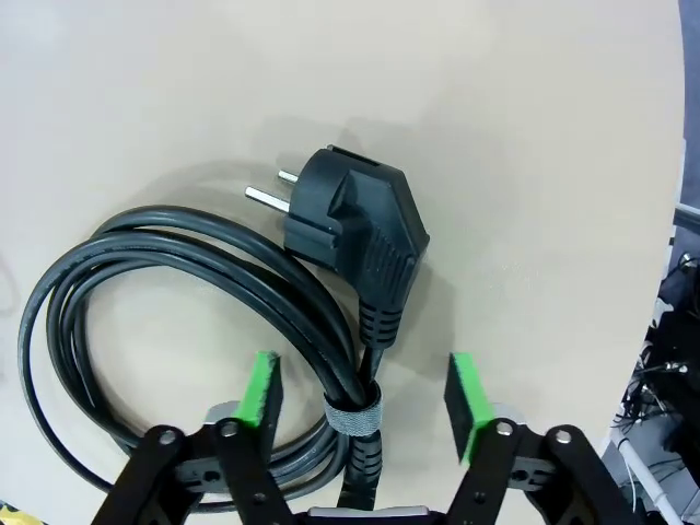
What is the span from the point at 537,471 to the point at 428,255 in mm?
81

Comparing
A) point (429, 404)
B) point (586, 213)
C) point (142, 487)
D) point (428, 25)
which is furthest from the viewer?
point (429, 404)

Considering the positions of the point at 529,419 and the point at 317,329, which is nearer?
the point at 317,329

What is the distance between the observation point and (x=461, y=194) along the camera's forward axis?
0.432 feet

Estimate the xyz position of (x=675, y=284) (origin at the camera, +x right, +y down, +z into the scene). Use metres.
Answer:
(1.173, 0.049, 1.085)

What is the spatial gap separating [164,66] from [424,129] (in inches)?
3.74

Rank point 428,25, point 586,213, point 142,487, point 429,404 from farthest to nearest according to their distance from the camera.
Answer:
point 429,404 > point 586,213 > point 428,25 > point 142,487

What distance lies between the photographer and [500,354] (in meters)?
0.152

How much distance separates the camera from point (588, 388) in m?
0.160

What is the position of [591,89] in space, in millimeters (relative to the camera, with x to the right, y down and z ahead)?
(90, -68, 117)

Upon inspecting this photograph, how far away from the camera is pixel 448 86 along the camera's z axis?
0.120 metres

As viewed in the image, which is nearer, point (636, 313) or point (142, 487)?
point (142, 487)

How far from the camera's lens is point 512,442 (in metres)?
0.093

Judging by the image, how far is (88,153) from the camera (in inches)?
4.93

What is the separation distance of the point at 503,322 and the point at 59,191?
190mm

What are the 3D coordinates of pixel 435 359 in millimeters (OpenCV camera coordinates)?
(34, 35, 153)

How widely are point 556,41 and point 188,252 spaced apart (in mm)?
148

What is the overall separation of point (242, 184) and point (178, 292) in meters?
0.050

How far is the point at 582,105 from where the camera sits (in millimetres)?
120

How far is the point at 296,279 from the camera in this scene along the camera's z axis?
0.126 metres

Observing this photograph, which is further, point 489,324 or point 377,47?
point 489,324

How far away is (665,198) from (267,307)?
16.9cm

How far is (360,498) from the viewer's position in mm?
150
